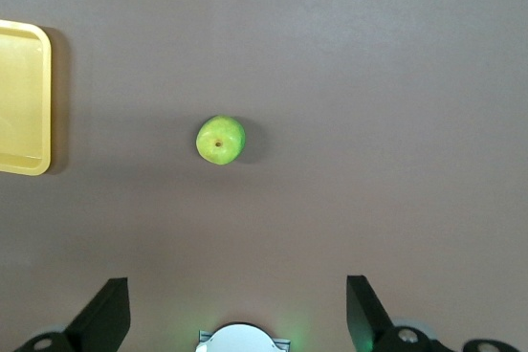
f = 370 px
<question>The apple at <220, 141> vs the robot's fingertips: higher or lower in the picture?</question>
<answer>In the picture, the apple at <220, 141> appears higher than the robot's fingertips.</answer>
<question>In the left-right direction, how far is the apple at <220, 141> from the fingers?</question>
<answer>Something like 5.3 cm to the left.</answer>
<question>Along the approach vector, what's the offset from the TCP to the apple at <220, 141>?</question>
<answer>44.0 cm along the approach axis.</answer>
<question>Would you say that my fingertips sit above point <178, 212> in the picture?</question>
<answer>No.</answer>
